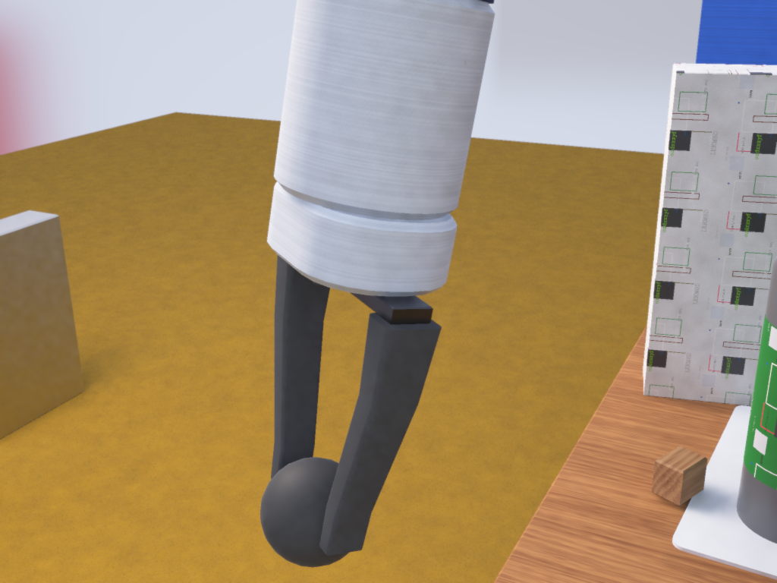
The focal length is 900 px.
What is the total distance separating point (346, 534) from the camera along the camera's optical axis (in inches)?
13.16

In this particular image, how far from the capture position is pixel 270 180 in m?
4.549

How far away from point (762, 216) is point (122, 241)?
3.193 metres

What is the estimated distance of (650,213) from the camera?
154.24 inches

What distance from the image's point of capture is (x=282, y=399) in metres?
0.369

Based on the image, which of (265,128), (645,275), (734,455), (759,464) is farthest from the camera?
(265,128)

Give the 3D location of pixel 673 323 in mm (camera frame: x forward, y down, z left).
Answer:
(789, 27, -249)

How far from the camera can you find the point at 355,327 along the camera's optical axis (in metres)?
2.780

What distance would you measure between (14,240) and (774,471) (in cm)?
190.0

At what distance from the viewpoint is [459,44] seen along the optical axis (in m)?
0.284

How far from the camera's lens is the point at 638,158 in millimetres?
4930

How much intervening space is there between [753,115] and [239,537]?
54.42 inches

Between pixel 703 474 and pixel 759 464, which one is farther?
pixel 703 474

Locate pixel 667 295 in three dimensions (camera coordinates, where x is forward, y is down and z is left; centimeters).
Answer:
(78.2, 0.4, -24.1)

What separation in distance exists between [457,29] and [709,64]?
546 mm

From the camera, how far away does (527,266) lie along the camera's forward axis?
328.8cm

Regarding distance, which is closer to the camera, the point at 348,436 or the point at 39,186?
the point at 348,436
